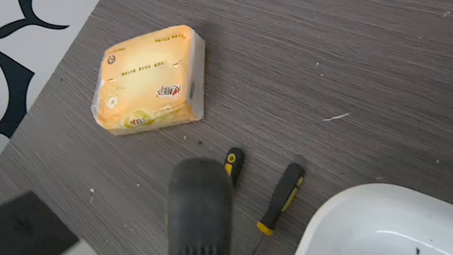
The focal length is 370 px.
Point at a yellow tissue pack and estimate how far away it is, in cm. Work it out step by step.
Position in the image: (149, 85)
Edges: (140, 36), (158, 128)
Size in the image = √((158 − 140)² + (128 − 36)²) = 94 px
Physical size ≈ 11.0 cm
Distance = focal length × physical size / size in the image = 370 × 11.0 / 94 = 43.3 cm
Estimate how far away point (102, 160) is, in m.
0.466
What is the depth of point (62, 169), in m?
0.498
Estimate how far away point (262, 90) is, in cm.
38.7
